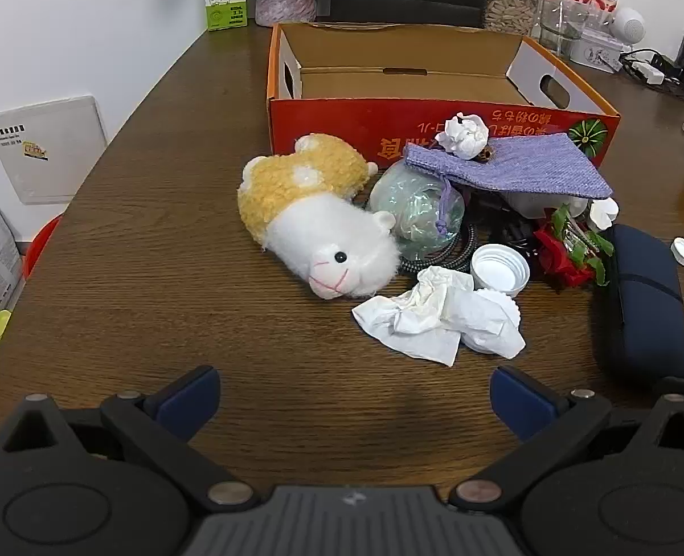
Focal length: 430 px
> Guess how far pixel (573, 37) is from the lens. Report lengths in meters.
0.586 m
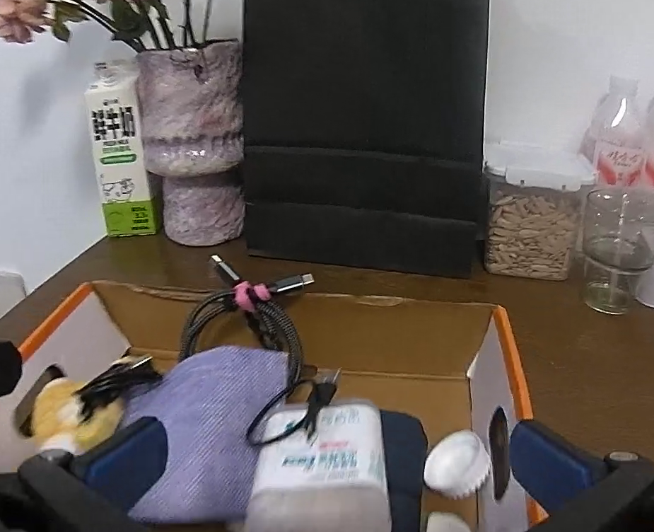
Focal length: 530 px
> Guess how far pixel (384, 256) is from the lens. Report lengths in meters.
0.563 m
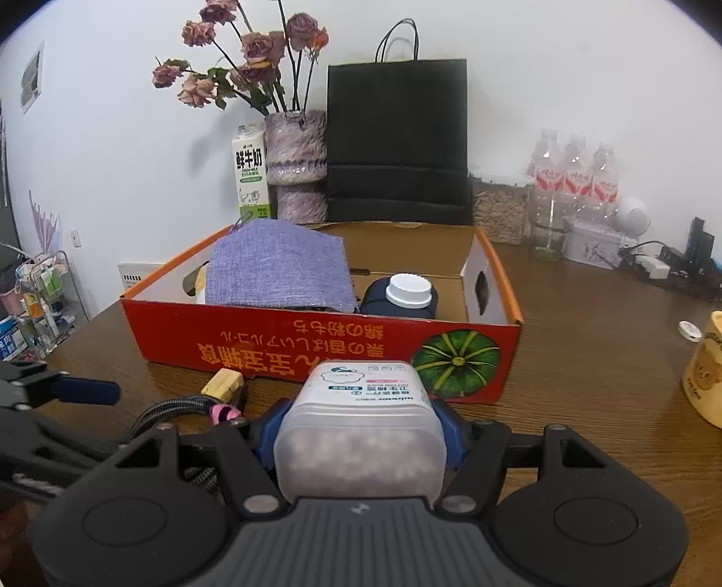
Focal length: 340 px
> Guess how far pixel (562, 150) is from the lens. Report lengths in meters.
0.484 m
